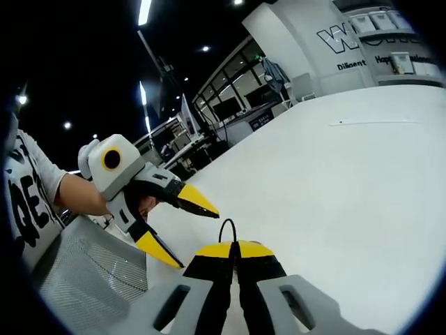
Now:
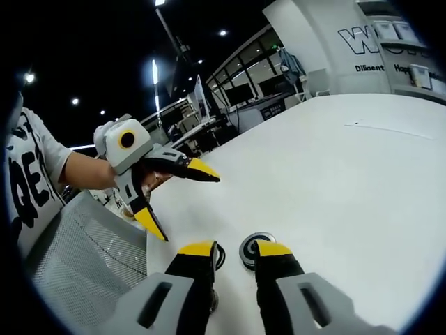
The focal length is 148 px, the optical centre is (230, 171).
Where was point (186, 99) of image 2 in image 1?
[176, 118]
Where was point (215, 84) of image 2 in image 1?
[203, 101]
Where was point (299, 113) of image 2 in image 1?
[285, 120]
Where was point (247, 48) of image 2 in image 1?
[231, 61]
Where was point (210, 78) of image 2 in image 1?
[196, 95]
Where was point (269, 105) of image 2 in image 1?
[257, 116]
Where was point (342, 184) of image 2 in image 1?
[331, 184]
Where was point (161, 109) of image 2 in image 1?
[152, 130]
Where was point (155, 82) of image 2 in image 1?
[143, 103]
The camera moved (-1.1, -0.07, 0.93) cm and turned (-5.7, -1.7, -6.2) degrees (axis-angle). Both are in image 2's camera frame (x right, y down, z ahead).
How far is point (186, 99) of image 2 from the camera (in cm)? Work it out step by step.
In image 1: (176, 118)
Lens distortion: too large to triangulate
Estimated depth ≈ 481.2 cm
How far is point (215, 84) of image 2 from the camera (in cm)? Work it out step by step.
In image 1: (203, 101)
Lens distortion: too large to triangulate
Estimated depth ≈ 456.1 cm
